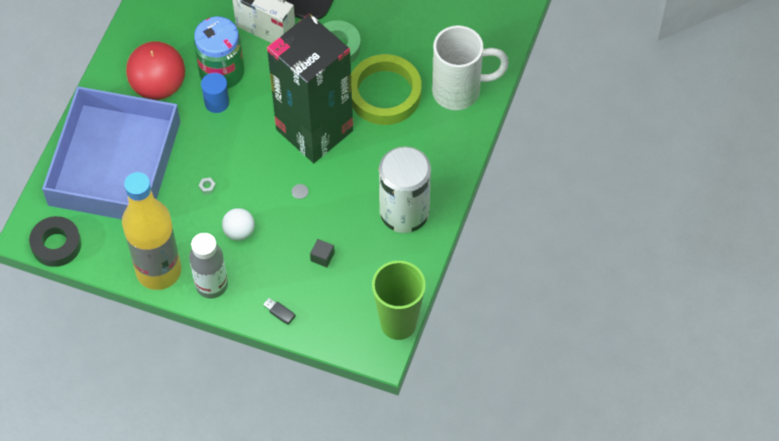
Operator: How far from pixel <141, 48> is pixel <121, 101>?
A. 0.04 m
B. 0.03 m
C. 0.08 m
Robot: C
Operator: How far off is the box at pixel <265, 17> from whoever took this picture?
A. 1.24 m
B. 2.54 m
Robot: B
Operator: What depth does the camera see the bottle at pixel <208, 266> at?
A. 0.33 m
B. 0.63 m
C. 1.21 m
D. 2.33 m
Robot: D
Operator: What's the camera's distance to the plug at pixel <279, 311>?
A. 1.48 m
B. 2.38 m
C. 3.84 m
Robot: B
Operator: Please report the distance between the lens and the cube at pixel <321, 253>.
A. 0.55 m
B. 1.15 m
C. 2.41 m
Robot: C
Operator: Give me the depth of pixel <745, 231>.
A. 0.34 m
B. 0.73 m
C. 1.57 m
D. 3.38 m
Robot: D
